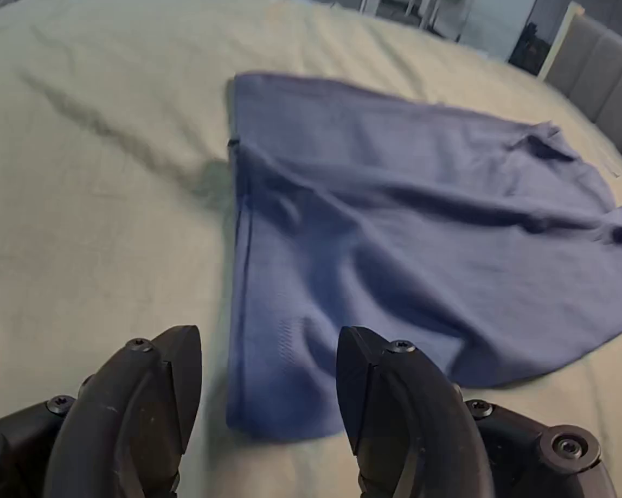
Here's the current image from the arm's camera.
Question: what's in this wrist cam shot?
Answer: A rumpled blue-purple piece of fabric, possibly a garment, lying on a pale wrinkled sheet, with two black gripper fingers in the foreground.

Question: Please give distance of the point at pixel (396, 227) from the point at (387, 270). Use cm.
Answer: 4 centimeters

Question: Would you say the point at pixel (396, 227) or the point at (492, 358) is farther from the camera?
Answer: The point at pixel (396, 227)

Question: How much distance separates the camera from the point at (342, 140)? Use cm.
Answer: 24 centimeters

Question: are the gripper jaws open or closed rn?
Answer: open, nothing held between them

